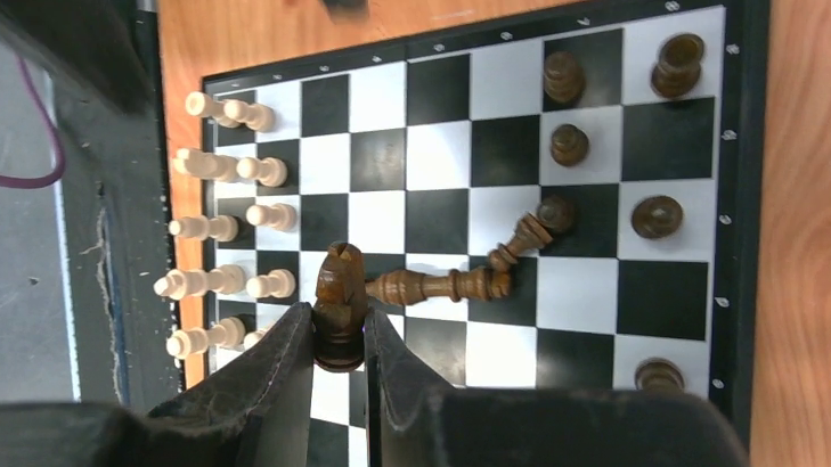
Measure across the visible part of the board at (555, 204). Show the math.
Physical size ≈ 27.8 cm
Edge pixels: (204, 189), (757, 213)
Apparent size = sqrt((757 - 204)^2 + (213 - 189)^2) = 554 px
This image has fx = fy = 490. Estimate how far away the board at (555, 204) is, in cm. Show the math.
Distance from the camera = focal length * physical size / apparent size = 490 * 27.8 / 554 = 24.6 cm
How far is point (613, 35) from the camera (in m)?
0.20
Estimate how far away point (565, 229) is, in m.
0.21
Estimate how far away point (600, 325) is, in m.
0.21
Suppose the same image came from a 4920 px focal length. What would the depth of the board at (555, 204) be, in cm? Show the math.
Distance from the camera = focal length * physical size / apparent size = 4920 * 27.8 / 554 = 246.9 cm
